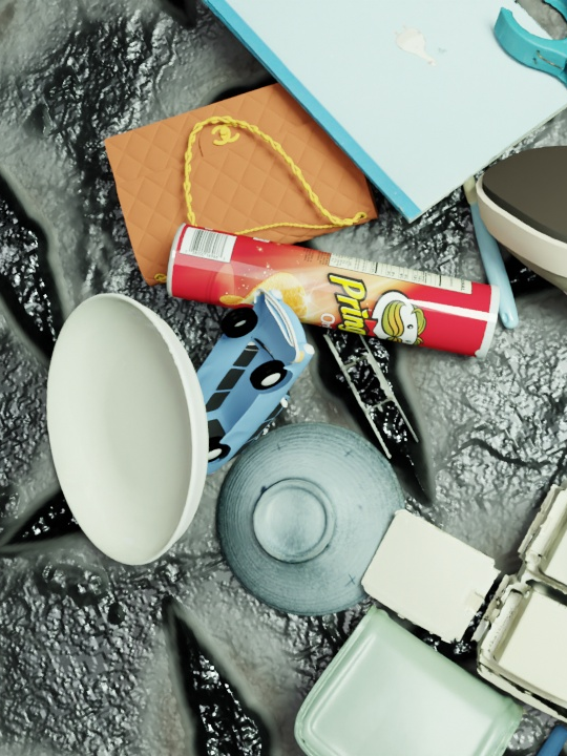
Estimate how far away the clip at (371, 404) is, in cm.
65.9
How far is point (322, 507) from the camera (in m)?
0.626
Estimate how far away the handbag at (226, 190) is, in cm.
68.5
